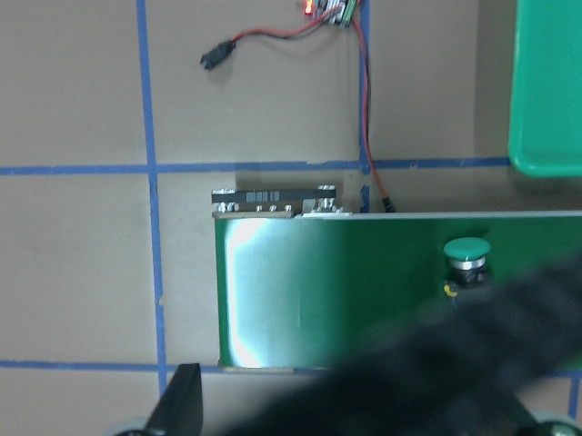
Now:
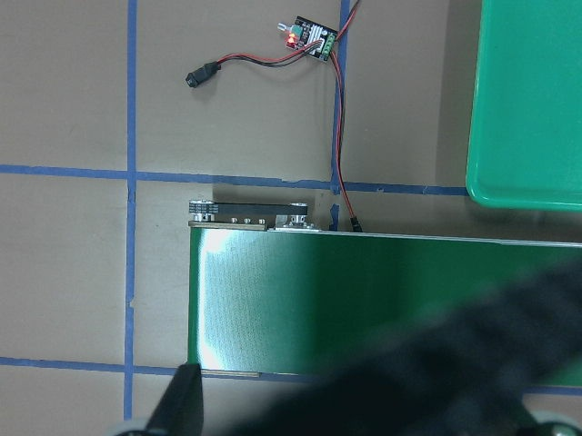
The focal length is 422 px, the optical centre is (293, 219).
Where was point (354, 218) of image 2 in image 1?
[386, 198]
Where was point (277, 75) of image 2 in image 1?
[295, 51]
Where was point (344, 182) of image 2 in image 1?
[373, 160]
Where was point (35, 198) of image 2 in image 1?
[58, 199]
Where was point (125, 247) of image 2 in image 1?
[150, 243]
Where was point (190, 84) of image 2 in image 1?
[205, 66]
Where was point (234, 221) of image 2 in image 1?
[259, 209]
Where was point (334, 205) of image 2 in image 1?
[364, 186]
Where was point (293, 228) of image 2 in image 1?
[321, 213]
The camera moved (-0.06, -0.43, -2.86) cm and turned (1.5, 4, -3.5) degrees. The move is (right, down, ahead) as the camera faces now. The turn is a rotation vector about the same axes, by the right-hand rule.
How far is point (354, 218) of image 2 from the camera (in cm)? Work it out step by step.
Match in image 1: (386, 198)
Lens distortion: small
Corrected for the turn = (386, 198) rotated by (-1.5, -4, 3.5) degrees = (356, 214)
Shift in y = 214 - 218 = -4 px, too small to triangulate
Depth: about 49.5 cm
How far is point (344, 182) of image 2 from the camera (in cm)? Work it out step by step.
Match in image 1: (373, 160)
Lens distortion: small
Corrected for the turn = (373, 160) rotated by (-1.5, -4, 3.5) degrees = (346, 176)
Shift in y = 176 - 182 = -6 px, too small to triangulate
Depth: about 49.4 cm
